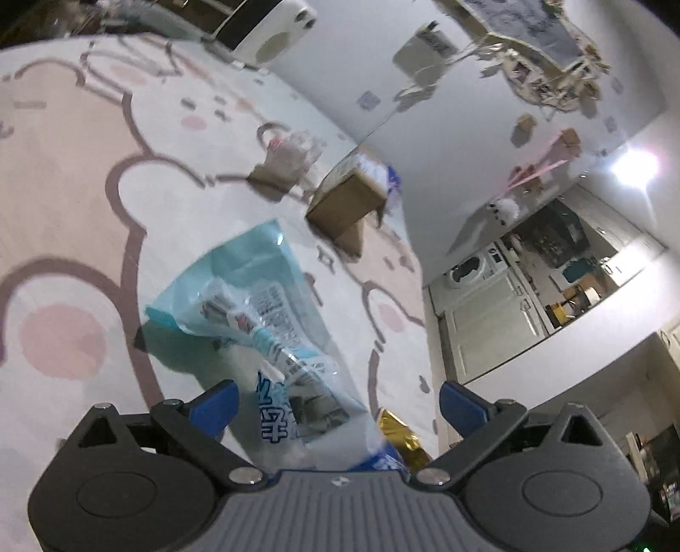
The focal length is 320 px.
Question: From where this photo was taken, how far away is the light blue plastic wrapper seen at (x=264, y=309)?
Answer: 6.2 inches

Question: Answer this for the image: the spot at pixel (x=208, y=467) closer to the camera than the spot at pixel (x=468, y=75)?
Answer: Yes

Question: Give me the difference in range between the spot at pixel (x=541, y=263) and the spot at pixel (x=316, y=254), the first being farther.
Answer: 94.9 inches

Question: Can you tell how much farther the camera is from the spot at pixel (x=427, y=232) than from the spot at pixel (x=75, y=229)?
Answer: 37.7 inches

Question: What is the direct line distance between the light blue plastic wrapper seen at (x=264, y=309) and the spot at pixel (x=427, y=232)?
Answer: 41.1 inches

